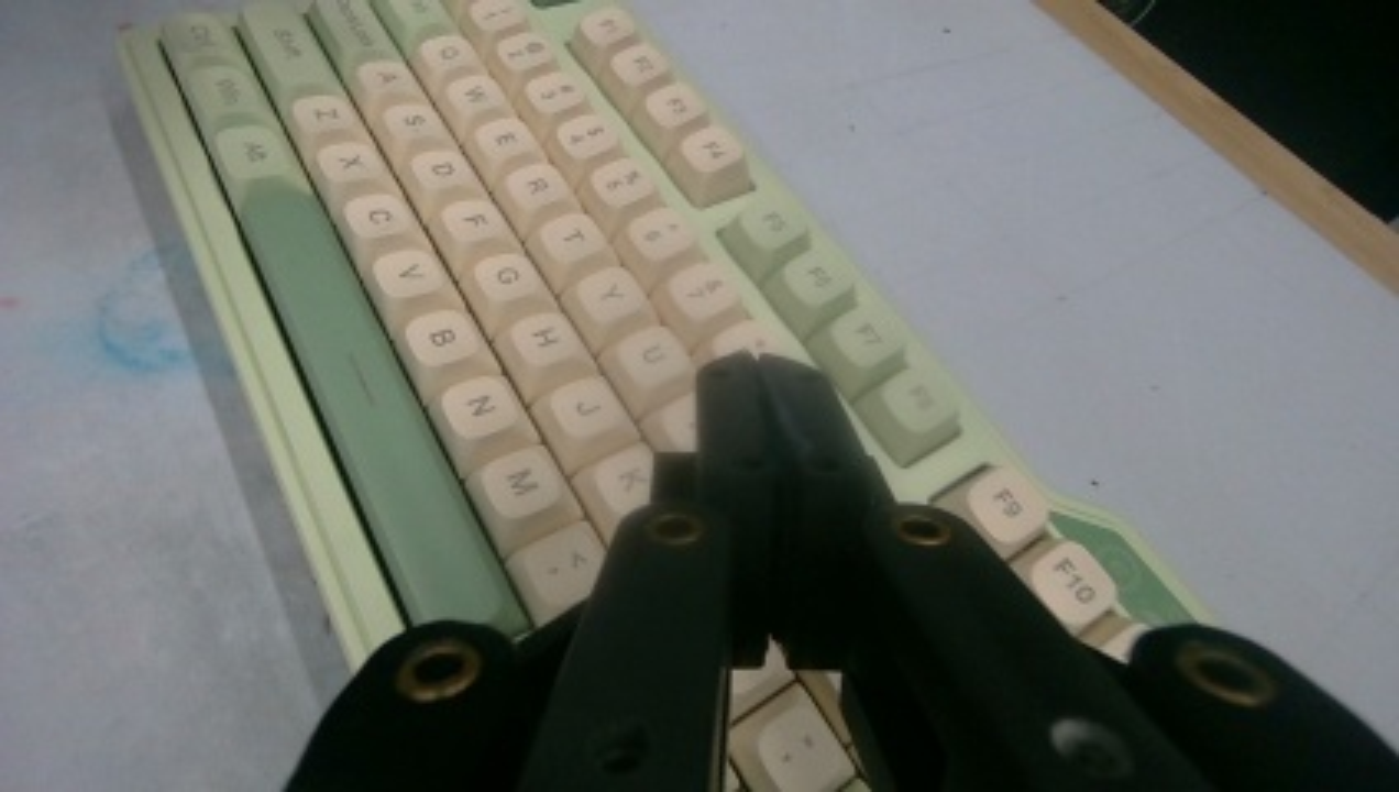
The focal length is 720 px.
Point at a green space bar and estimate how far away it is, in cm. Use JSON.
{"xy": [430, 539], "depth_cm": 13.0}
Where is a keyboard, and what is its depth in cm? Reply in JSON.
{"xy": [496, 232], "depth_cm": 16.8}
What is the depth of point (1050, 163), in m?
0.29
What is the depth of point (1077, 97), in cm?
32.4
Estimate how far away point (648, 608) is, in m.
0.06
